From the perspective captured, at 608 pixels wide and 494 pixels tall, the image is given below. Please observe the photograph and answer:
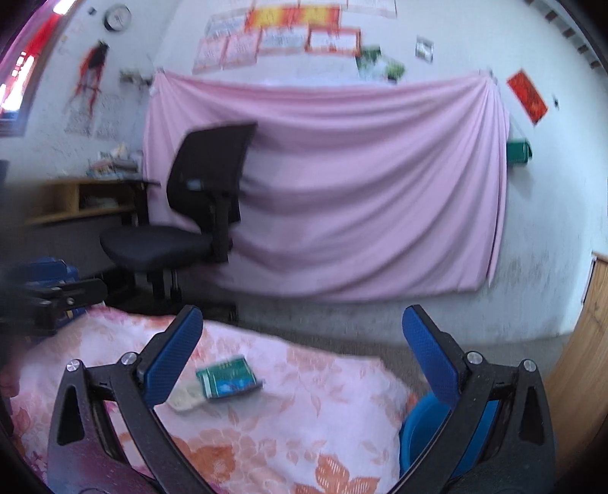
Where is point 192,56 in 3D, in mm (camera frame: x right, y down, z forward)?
(-659, -1132, 976)

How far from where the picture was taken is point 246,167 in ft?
3.247

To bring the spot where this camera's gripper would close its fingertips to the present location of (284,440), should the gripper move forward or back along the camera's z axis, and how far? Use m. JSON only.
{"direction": "forward", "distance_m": 0.027}

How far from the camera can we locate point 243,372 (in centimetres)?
24.0

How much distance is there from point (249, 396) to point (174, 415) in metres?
0.089

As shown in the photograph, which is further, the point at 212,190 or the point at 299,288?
the point at 299,288

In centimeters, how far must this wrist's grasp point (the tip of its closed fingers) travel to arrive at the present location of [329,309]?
104.5

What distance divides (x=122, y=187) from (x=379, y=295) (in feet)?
4.297

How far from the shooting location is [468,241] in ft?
2.884

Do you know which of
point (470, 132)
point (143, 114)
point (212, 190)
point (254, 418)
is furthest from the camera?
point (143, 114)

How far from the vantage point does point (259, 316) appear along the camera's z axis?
1190 millimetres

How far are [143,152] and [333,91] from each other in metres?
0.988

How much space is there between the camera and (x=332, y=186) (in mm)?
941

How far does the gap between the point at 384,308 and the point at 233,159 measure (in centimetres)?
96.8

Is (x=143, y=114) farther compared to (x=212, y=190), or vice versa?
(x=143, y=114)

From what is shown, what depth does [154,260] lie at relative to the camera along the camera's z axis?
536mm

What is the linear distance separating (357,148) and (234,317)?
1025 mm

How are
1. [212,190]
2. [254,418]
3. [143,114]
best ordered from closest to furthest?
[254,418] < [212,190] < [143,114]

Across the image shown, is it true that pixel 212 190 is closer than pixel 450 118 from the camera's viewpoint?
Yes

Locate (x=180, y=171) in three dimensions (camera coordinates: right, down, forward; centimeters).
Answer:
(-56.0, -32.6, 95.5)

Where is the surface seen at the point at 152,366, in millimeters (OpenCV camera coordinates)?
(-51, 43, 60)

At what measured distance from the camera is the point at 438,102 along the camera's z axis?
809mm

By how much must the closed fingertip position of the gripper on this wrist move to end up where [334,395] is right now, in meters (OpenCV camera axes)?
(0.038, 0.139, 0.094)

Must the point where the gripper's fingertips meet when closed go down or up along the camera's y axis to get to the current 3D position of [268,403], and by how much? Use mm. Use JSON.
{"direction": "down", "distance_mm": 139}

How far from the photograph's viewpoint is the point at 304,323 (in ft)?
3.786

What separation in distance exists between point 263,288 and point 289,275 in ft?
0.451

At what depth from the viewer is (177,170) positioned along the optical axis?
3.154ft
